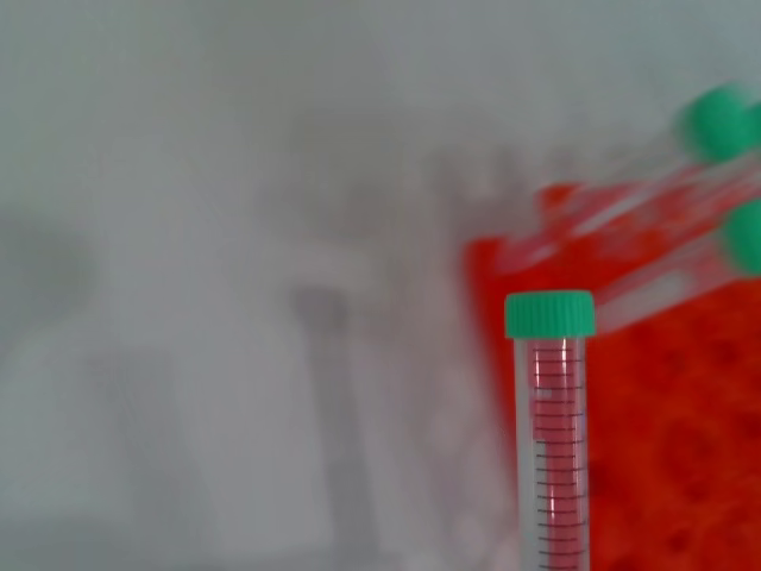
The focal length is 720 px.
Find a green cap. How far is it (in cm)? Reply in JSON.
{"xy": [717, 130], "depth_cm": 22.9}
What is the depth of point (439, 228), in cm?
31.7
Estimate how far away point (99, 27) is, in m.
0.263
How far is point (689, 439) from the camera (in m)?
0.296
